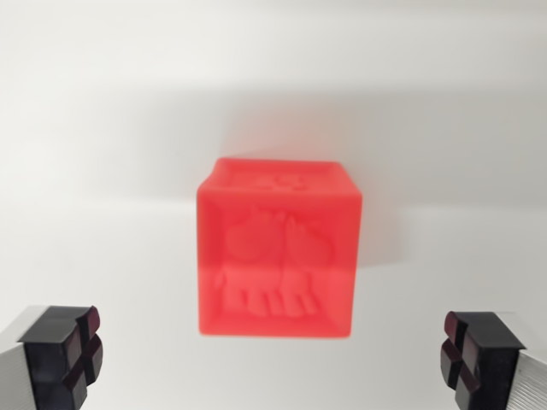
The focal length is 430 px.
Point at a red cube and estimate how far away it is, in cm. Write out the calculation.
Pixel: (279, 221)
Edge pixels: (198, 245), (357, 250)
Apparent size = sqrt((357 - 198)^2 + (250 - 245)^2) = 159 px
Physical size: about 5.3 cm
Depth = focal length * physical size / apparent size = 430 * 5.3 / 159 = 14.3 cm
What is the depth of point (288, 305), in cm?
15.1
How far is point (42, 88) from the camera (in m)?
0.181
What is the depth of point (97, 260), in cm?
20.3
